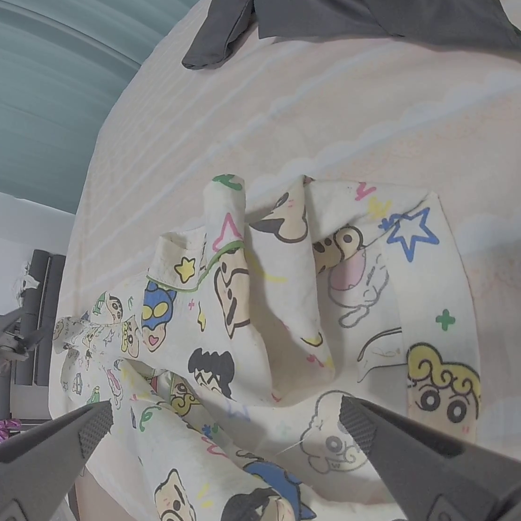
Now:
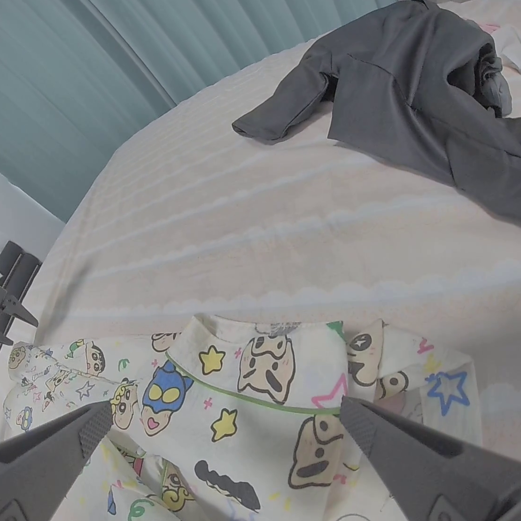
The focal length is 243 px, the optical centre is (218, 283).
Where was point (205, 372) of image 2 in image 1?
[183, 281]
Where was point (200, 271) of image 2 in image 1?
[176, 202]
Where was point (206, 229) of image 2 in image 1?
[176, 165]
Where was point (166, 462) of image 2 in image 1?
[173, 375]
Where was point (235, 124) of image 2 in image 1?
[184, 62]
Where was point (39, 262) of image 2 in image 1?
[64, 257]
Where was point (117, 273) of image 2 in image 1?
[119, 234]
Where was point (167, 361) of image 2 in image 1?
[149, 282]
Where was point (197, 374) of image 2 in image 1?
[177, 284]
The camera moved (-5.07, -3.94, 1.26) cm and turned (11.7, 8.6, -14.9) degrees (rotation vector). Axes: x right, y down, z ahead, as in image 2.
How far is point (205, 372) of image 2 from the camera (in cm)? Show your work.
Same point in image 1: (183, 281)
Lens distortion: small
Corrected for the turn = (183, 281) rotated by (-11.7, -8.6, 14.9) degrees = (139, 317)
Disparity in x = 139 - 205 = -66 px
Pixels from centre = 139 - 218 = -79 px
Depth = (focal length · move right - pixels from centre · move ahead) / disparity = (243 · (-5.07) - (-79) · 1.26) / (-66) = (-1232.01 - (-99.54)) / (-66) = -1132.47 / (-66) = 17.2 cm
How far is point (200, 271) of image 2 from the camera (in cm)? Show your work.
Same point in image 1: (176, 202)
Lens distortion: small
Corrected for the turn = (176, 202) rotated by (-11.7, -8.6, 14.9) degrees = (156, 240)
Disparity in x = 156 - 200 = -44 px
Pixels from centre = 156 - 218 = -62 px
Depth = (focal length · move right - pixels from centre · move ahead) / disparity = (243 · (-5.07) - (-62) · 1.26) / (-44) = (-1232.01 - (-78.12)) / (-44) = -1153.89 / (-44) = 26.2 cm
